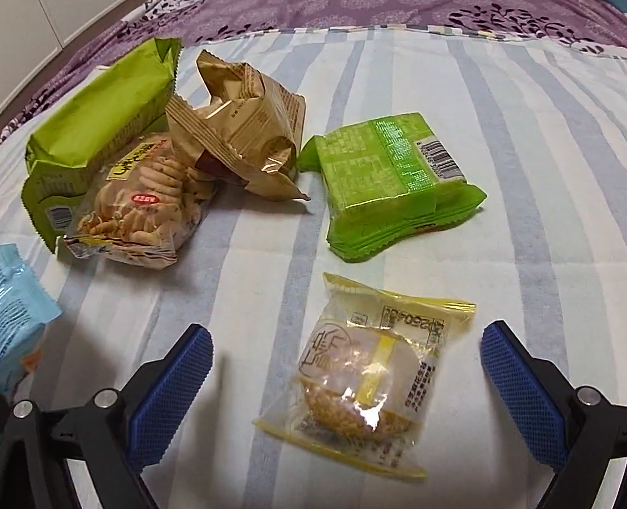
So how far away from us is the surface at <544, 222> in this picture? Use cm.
13.2 centimeters or so.
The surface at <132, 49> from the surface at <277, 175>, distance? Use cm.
Estimated: 81.3 centimeters.
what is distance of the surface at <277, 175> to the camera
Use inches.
5.9 inches.
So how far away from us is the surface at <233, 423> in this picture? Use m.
Roughly 0.115 meters from the viewpoint.
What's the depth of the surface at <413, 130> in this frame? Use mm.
The surface at <413, 130> sits about 148 millimeters away.
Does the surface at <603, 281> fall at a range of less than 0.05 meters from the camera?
no
